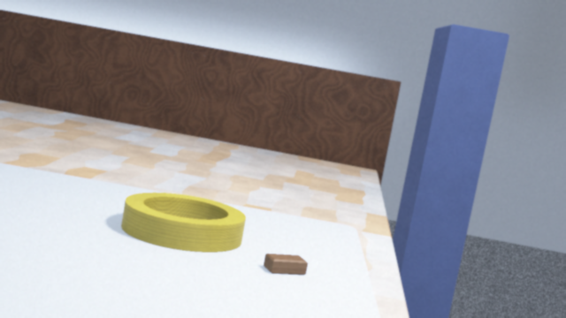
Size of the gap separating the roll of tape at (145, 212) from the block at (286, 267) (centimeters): 4.2 centimeters
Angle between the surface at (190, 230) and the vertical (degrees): 0 degrees
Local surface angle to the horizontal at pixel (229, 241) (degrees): 90 degrees
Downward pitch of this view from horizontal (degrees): 8 degrees
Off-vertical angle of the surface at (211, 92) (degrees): 0 degrees
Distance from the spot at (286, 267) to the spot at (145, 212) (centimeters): 12.7 centimeters
